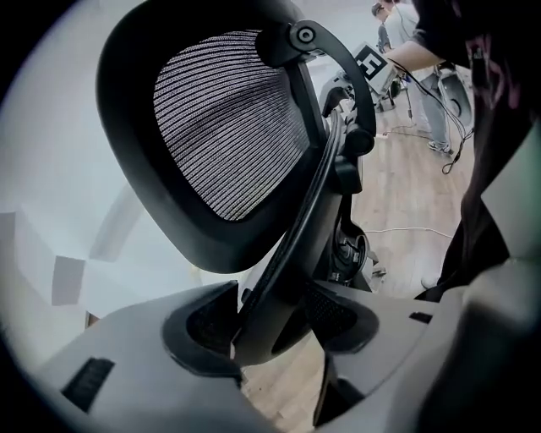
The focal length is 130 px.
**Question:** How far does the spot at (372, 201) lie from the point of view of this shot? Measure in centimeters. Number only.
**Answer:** 106

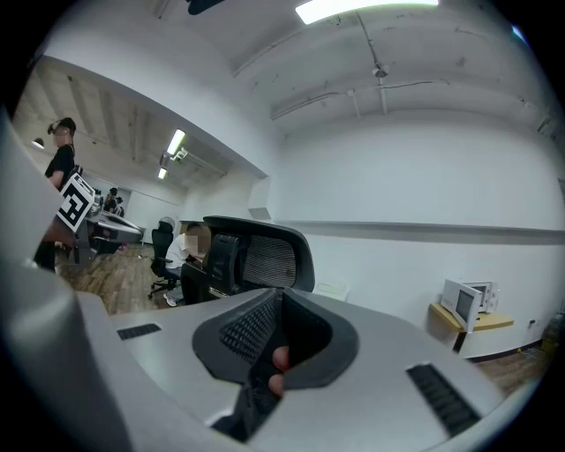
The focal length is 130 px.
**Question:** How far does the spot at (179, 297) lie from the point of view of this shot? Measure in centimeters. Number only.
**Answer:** 157

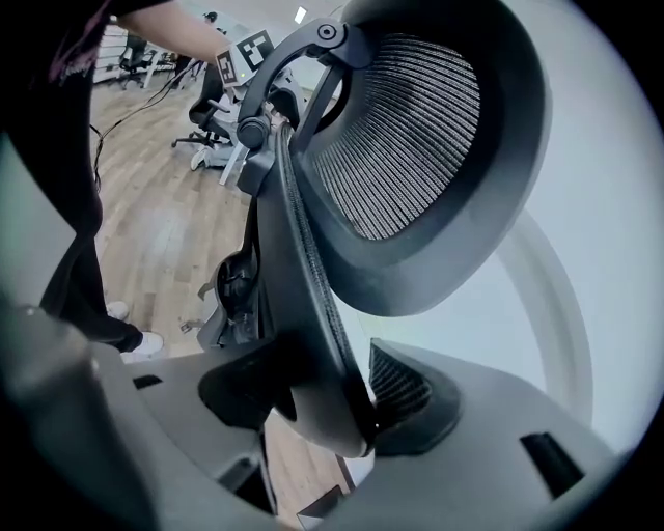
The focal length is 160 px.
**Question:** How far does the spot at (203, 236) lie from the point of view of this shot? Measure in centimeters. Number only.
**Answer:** 102

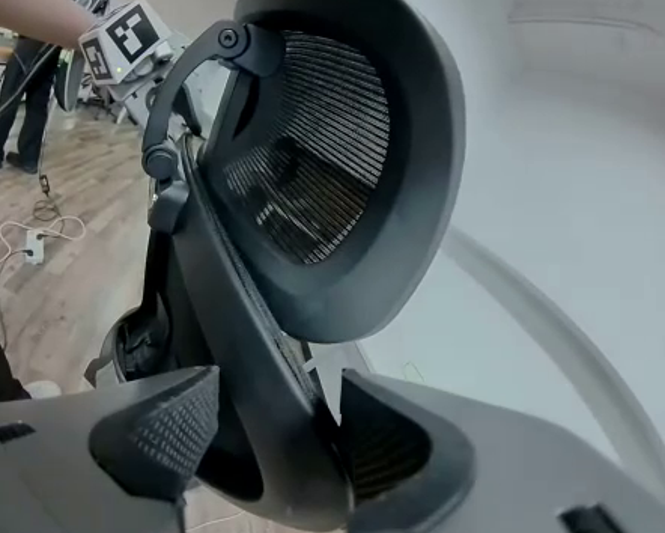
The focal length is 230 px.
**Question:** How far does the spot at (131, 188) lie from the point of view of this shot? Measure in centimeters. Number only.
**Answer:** 156

